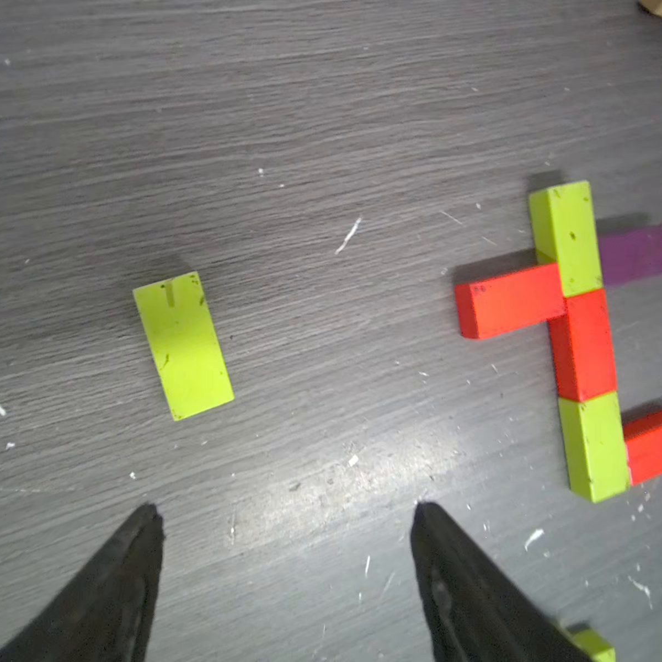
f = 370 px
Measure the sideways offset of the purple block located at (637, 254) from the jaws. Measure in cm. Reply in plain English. The left/right displacement of the purple block located at (637, 254) relative to the tool tip is 21.4 centimeters to the right.
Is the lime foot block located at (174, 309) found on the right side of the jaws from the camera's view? No
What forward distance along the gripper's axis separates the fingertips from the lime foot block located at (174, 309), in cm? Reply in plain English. Moving straight along its axis, the tool tip reaches the level of the lime foot block located at (174, 309) after 9.1 centimeters.
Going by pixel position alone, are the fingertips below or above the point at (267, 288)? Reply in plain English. In the picture, the fingertips are below the point at (267, 288).
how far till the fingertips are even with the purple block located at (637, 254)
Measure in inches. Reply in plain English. The fingertips would come level with the purple block located at (637, 254) after a forward move of 6.0 inches.
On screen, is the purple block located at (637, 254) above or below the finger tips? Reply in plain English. The purple block located at (637, 254) appears above the finger tips in the image.
